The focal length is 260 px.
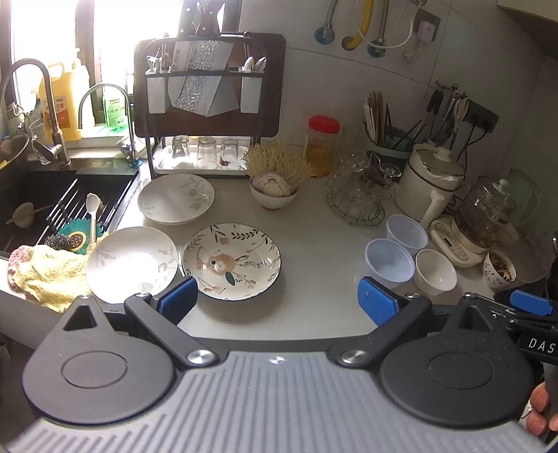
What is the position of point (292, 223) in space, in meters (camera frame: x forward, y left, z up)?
(0.619, -0.030, -0.011)

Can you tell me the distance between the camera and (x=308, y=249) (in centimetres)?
56.6

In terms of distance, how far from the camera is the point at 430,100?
0.72m

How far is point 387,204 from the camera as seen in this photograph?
2.441 ft

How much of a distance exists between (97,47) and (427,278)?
124.7 cm

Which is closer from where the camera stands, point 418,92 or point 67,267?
point 67,267

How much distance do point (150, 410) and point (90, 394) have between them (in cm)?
1.5

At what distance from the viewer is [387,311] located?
0.11m

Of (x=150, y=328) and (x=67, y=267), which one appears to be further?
(x=67, y=267)

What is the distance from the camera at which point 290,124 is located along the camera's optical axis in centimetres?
77.1

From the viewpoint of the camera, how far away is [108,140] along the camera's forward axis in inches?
29.19

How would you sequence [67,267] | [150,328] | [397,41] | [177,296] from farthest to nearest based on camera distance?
[397,41] → [67,267] → [177,296] → [150,328]

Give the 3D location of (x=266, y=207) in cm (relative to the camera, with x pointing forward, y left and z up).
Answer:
(63.1, 3.1, 2.6)

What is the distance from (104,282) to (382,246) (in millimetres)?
585

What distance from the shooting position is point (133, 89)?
572 millimetres

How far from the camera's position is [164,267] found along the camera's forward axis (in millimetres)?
459

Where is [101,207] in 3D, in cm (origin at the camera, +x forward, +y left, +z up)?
(63.1, 51.5, 3.3)

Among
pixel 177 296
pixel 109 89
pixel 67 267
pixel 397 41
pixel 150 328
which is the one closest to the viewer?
pixel 150 328

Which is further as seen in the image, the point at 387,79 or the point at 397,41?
the point at 387,79

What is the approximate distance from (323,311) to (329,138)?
48.2 centimetres

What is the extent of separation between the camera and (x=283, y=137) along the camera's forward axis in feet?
2.63

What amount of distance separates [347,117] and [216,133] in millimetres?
404

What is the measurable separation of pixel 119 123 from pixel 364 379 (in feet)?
3.19
